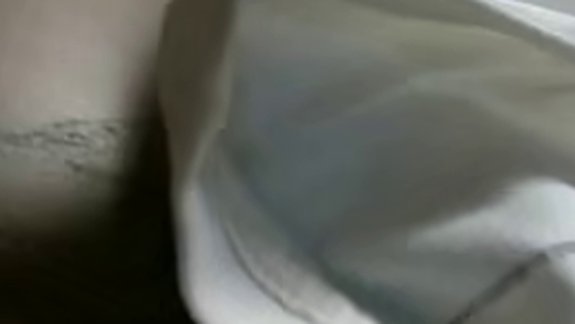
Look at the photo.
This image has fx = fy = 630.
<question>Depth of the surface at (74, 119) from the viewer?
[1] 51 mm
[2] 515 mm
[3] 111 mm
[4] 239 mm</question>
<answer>[3]</answer>
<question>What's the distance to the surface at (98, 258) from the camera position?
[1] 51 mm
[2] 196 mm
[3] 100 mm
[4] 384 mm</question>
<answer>[3]</answer>
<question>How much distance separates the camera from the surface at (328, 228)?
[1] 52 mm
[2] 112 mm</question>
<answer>[2]</answer>
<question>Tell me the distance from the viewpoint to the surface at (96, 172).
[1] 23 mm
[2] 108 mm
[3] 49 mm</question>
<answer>[2]</answer>
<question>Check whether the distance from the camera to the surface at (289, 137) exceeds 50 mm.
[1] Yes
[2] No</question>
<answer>[1]</answer>
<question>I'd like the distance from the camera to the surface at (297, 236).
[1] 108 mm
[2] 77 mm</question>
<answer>[1]</answer>
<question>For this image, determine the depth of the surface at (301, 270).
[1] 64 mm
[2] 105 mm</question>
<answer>[2]</answer>
